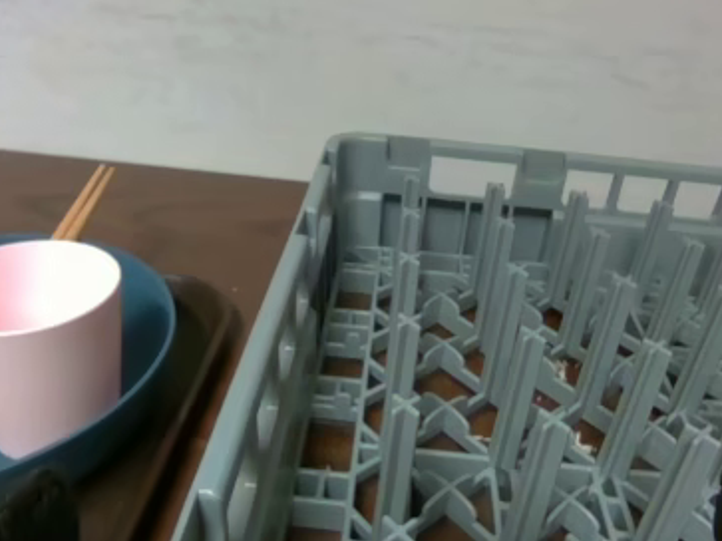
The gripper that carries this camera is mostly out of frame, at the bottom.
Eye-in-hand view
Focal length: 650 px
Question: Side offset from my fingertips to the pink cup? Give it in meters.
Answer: Maybe 0.172 m left.

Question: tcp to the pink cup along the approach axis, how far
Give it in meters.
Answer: 0.201 m or so.

